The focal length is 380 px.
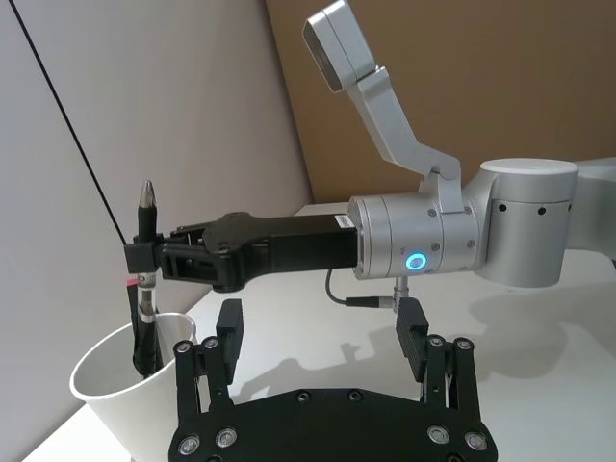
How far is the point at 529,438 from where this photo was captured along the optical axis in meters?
0.268

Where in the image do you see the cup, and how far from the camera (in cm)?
(107, 385), 28.2 cm

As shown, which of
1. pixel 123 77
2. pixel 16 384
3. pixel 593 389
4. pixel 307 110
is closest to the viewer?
pixel 593 389

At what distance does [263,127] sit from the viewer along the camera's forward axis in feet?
2.379

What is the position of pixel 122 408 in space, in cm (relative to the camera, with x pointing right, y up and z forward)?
(-11.7, -11.2, 23.9)

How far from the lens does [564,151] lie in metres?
0.616

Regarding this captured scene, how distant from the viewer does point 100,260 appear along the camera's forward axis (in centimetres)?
43.5

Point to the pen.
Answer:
(145, 279)

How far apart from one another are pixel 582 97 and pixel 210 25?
1.927ft

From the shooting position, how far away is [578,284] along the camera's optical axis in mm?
416

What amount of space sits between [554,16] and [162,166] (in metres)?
0.594

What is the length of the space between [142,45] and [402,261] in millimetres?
452

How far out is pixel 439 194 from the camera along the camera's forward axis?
0.239m

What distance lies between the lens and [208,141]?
594 mm

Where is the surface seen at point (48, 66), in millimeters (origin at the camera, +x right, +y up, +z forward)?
(-267, 172, 387)

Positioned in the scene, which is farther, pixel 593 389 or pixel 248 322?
pixel 248 322

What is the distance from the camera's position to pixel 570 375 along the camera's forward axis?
0.309 metres

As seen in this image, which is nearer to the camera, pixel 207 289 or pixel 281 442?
pixel 281 442

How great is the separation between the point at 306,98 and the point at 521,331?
579mm
